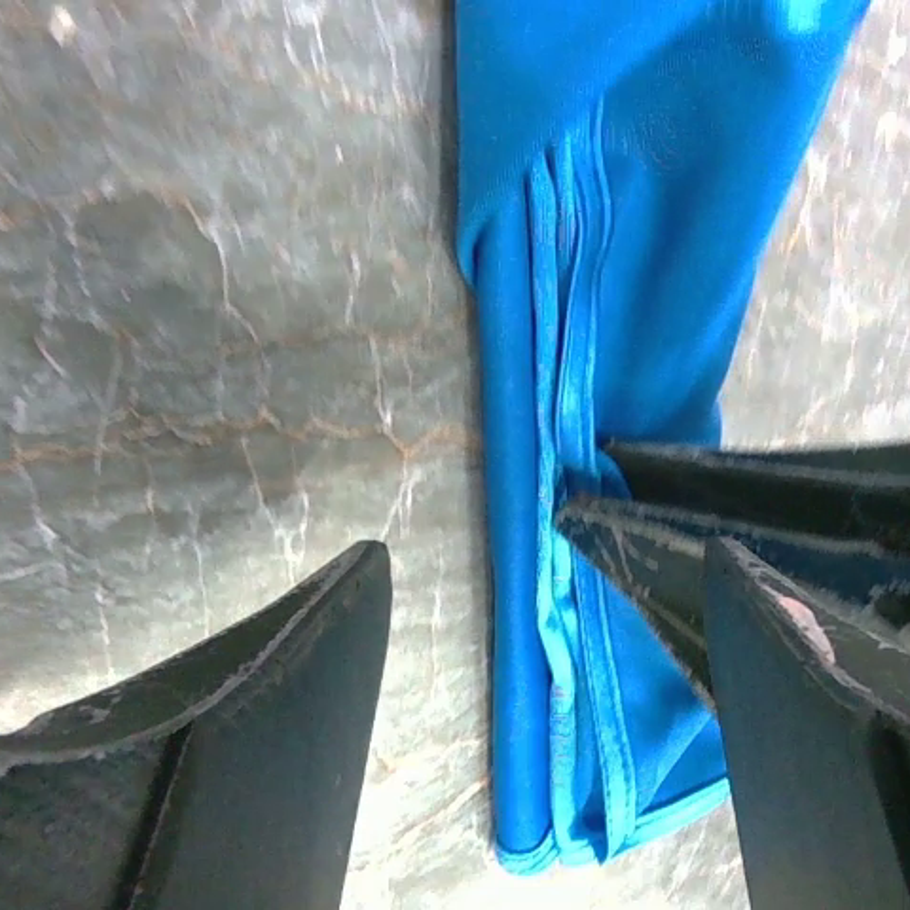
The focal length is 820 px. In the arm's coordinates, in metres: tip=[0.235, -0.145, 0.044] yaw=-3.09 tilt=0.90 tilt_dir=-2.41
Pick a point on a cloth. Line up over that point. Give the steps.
Cloth: at (637, 105)
Where the gripper would land: (418, 499)
Gap right in the picture ≈ 0.051 m
Gap up in the picture ≈ 0.077 m
Picture right, in the arm's axes = (cos(yaw), sin(yaw)) = (cos(-3.09), sin(-3.09)) = (-0.999, -0.052)
Picture up, in the arm's axes = (-sin(yaw), cos(yaw)) = (0.052, -0.999)
Move = gap right × picture right + gap up × picture up = 0.051 × (-0.999, -0.052) + 0.077 × (0.052, -0.999) = (-0.047, -0.080) m
Goal = tip + move = (0.235, -0.145) + (-0.047, -0.080) = (0.188, -0.225) m
Length of the move = √((-0.047)² + (-0.080)²) = 0.093 m
Already lined up (within 0.02 m)? 0.093 ≥ 0.02, so no
